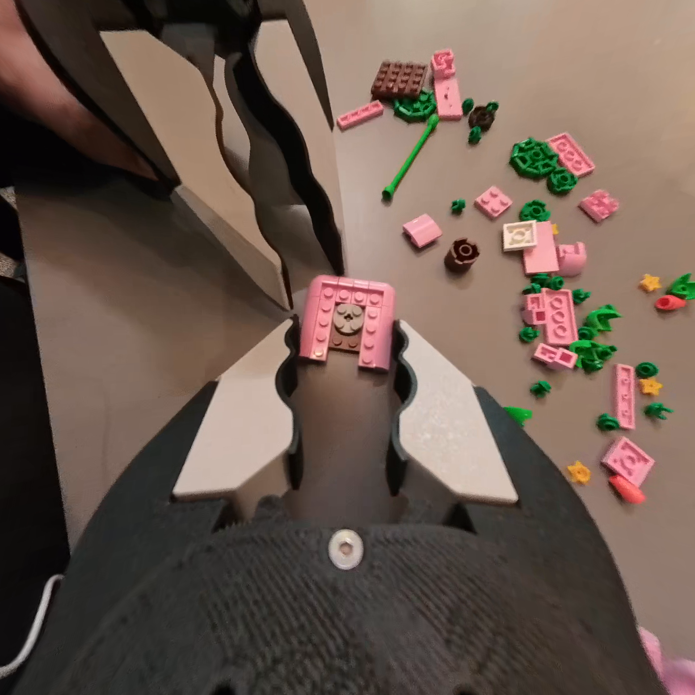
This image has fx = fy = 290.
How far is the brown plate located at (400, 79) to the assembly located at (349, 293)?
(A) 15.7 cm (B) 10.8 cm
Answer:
(A)
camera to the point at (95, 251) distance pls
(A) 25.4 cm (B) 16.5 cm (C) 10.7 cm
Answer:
(B)
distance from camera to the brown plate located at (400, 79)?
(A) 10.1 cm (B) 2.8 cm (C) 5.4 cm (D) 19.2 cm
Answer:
(D)
